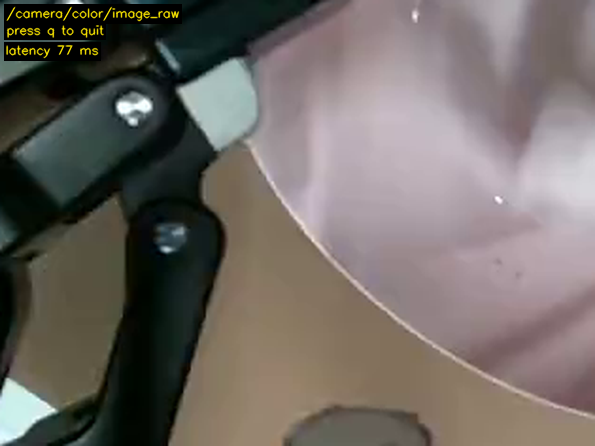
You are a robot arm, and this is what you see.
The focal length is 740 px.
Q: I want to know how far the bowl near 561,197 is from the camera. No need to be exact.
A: 197 millimeters.
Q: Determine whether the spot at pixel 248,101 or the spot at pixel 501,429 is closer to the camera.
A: The spot at pixel 248,101.
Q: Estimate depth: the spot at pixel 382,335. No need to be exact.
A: 493 millimeters.
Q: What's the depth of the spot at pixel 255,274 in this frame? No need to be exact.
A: 560 millimeters.
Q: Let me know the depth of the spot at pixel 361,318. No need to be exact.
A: 501 millimeters.
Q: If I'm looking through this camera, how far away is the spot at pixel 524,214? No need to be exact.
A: 202 millimeters.
